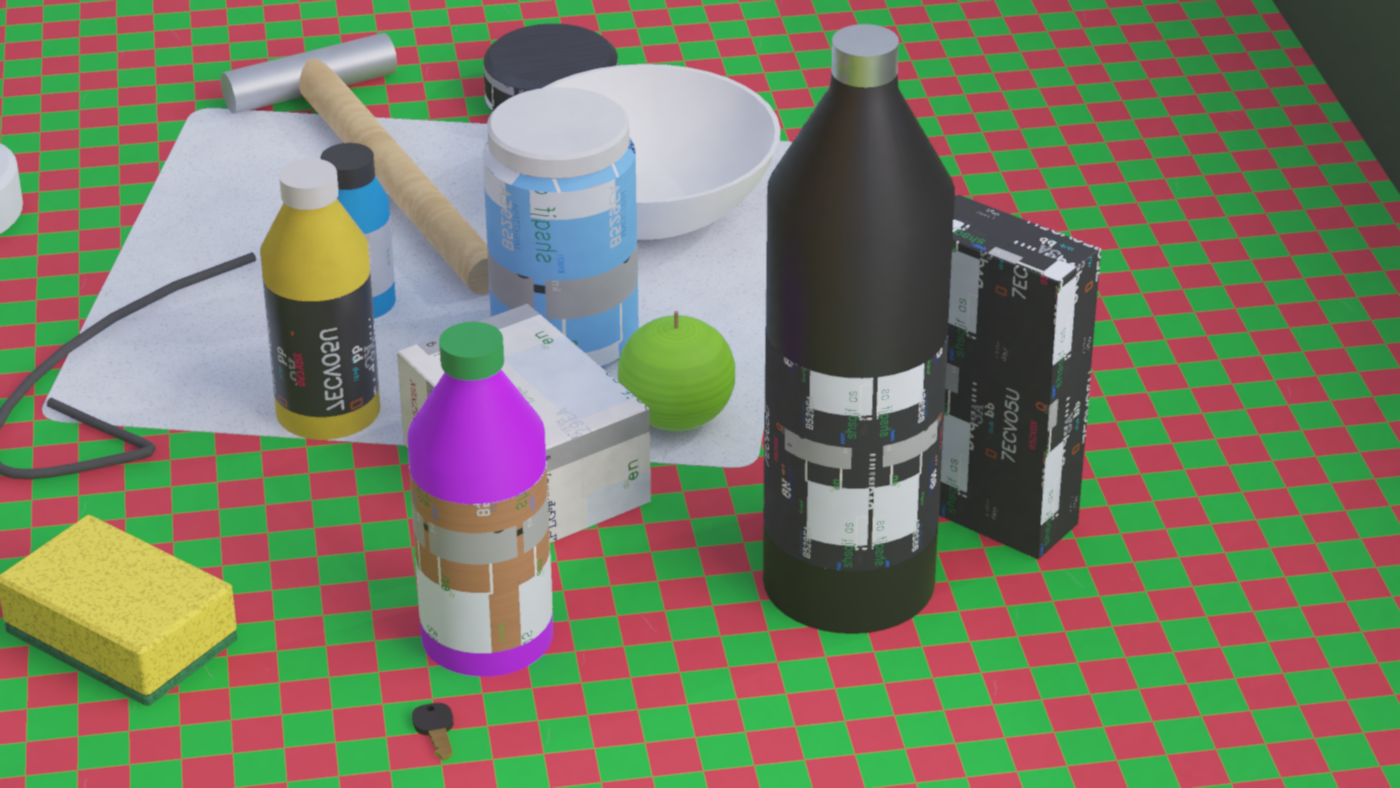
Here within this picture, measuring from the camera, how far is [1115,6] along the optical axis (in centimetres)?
210.2

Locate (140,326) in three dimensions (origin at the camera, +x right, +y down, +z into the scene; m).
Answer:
(-0.319, -0.039, 1.789)

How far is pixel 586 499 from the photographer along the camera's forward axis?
1.622 metres

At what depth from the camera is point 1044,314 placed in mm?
1528

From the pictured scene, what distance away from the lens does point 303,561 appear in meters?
1.612

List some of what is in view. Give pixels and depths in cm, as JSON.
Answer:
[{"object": "key", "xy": [435, 726], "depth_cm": 150.1}, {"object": "bottle", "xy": [856, 351], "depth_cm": 146.5}]

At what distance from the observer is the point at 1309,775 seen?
147.6cm

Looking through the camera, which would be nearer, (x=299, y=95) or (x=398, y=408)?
(x=398, y=408)

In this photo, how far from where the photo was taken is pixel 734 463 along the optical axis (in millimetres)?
1680

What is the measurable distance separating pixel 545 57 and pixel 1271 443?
0.548 metres

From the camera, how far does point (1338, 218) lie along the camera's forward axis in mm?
1881

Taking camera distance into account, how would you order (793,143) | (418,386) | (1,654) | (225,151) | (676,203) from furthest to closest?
(225,151) → (676,203) → (418,386) → (1,654) → (793,143)

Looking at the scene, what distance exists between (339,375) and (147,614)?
0.209 meters

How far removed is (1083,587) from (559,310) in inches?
13.05

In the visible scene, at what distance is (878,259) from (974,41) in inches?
25.86

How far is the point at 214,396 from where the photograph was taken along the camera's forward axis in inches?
68.20

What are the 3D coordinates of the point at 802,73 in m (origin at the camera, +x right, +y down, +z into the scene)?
(0.066, -0.207, 2.028)
